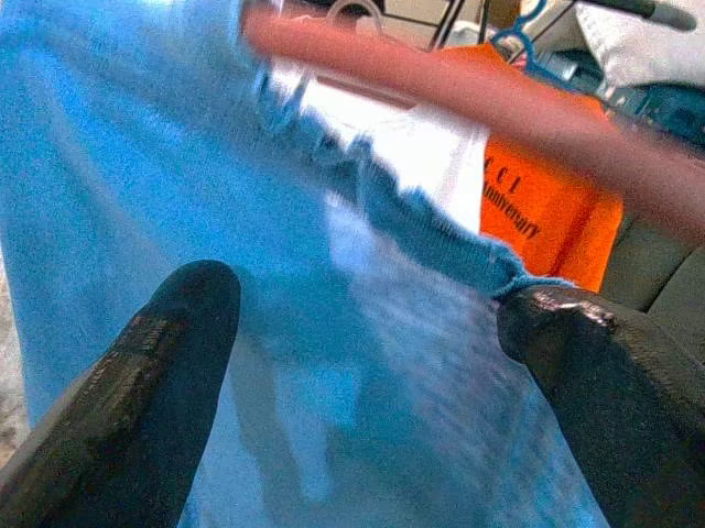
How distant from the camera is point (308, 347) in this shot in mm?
113

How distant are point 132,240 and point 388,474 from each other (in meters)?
0.094

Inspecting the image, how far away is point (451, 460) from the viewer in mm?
111

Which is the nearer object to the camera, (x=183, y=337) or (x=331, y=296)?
(x=183, y=337)

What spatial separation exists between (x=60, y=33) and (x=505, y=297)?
11.6 cm

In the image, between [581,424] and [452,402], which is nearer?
[581,424]

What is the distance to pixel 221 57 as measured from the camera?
8.8 centimetres

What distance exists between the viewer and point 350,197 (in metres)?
0.093

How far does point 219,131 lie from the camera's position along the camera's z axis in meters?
0.099

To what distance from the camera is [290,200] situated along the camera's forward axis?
0.331 ft

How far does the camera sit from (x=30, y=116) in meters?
0.114

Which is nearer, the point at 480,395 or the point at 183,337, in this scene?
the point at 183,337

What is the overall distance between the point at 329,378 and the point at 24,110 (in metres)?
0.105

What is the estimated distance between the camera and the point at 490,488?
106 mm

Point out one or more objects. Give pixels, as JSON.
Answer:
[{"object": "hanger bar", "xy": [463, 92]}]

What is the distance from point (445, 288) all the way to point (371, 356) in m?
0.027

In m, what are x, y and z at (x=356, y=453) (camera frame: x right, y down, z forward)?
(0.000, 0.052, 0.121)

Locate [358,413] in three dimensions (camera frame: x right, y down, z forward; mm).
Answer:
(1, 39, 116)
